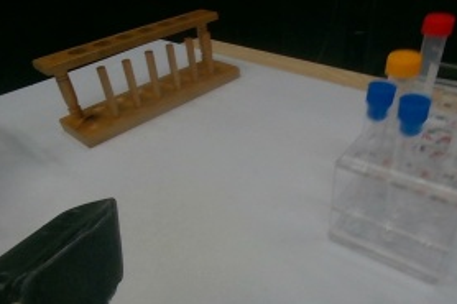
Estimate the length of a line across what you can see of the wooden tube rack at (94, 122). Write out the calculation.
True size ≈ 20.0 cm
Opposite edges: (66, 102), (209, 45)
Apparent size = √((209 - 66)² + (102 - 45)²) = 154 px
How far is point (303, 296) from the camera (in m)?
0.237
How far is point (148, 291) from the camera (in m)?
0.245
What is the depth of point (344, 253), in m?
0.263
